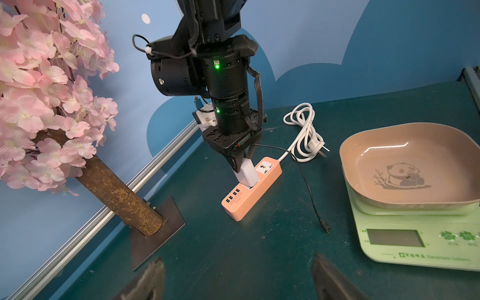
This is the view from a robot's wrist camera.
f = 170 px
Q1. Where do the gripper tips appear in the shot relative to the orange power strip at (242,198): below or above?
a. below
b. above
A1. a

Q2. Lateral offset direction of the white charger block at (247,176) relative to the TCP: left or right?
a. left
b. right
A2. b

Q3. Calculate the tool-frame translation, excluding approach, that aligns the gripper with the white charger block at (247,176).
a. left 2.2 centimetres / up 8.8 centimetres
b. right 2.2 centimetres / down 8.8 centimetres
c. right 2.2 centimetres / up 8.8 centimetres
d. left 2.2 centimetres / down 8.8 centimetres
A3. b

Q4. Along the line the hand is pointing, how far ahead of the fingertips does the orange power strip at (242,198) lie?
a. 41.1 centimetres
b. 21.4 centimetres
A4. b

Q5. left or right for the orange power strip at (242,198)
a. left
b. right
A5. b

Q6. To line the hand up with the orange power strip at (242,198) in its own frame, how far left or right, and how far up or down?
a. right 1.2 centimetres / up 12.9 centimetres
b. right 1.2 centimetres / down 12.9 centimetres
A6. b

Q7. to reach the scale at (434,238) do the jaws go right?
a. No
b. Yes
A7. b

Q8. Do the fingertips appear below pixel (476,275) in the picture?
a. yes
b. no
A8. b

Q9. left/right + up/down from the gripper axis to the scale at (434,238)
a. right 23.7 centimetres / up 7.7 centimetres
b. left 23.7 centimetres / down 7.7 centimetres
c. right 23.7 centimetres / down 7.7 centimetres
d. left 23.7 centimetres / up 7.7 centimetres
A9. c

